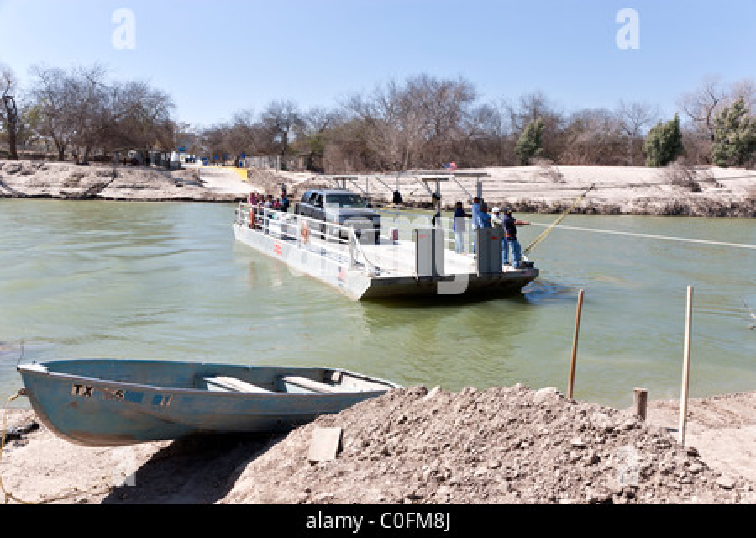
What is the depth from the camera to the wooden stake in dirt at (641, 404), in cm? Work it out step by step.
Edge pixels: (640, 387), (640, 419)
Physical size across the line of sight ≈ 33.1 cm
Apparent size = 419 - 387 = 32 px
Focal length ≈ 630 px
Depth = focal length × physical size / apparent size = 630 × 33.1 / 32 = 651.7 cm
